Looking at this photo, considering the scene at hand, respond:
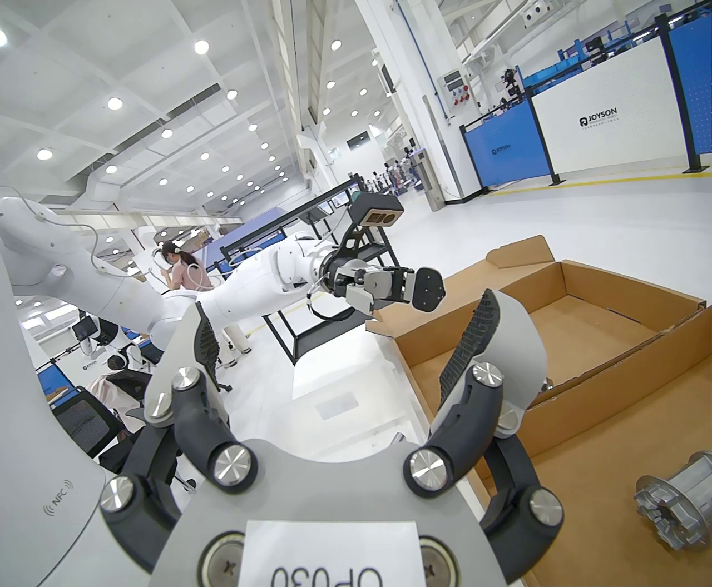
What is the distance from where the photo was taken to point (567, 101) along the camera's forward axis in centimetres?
257.6

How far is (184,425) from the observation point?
2.75 inches

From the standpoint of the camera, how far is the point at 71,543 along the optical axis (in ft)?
0.742

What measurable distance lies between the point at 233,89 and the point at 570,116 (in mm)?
4807

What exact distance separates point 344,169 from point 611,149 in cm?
436.4

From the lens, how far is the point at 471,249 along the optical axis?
2670 mm

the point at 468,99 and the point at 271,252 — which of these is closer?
the point at 271,252

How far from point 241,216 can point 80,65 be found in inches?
137.83

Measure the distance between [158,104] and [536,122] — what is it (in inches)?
203.42

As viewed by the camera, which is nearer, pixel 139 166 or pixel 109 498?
pixel 109 498

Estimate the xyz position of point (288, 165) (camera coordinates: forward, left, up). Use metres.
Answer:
(6.093, 1.213, 2.740)

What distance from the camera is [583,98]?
2.421 meters

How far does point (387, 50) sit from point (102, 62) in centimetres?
351.1

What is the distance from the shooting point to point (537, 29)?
3.884 metres

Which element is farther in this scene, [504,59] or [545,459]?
[504,59]

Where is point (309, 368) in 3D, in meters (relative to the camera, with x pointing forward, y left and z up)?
(0.674, 0.083, -0.201)

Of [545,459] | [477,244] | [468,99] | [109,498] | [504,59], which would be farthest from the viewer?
[504,59]

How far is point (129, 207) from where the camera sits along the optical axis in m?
5.549

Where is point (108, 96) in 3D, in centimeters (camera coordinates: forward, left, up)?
(333.0, 303.3, 250.3)

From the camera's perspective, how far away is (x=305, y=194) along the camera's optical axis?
5.974 m

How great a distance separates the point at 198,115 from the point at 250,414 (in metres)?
4.963

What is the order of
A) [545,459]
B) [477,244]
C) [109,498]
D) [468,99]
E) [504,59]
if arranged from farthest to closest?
[504,59], [468,99], [477,244], [545,459], [109,498]

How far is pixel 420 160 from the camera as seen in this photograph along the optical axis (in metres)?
4.369
